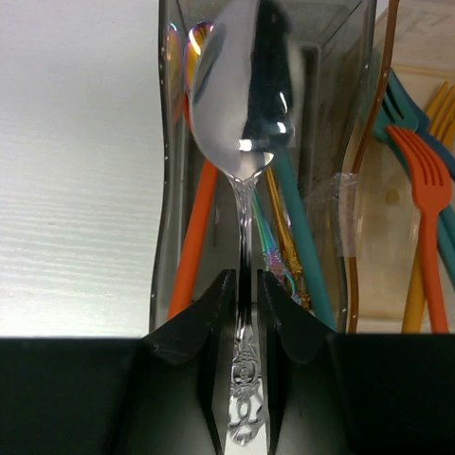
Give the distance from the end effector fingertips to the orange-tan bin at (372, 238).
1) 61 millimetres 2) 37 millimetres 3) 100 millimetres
3
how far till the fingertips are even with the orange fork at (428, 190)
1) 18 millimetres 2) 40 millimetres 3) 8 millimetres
2
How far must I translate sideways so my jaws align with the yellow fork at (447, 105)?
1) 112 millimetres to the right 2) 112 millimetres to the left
1
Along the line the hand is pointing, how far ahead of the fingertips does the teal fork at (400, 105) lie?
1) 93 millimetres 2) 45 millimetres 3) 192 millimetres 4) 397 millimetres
1
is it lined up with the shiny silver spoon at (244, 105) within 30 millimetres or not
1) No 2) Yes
1
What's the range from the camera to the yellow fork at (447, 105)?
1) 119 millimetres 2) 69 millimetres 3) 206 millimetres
3
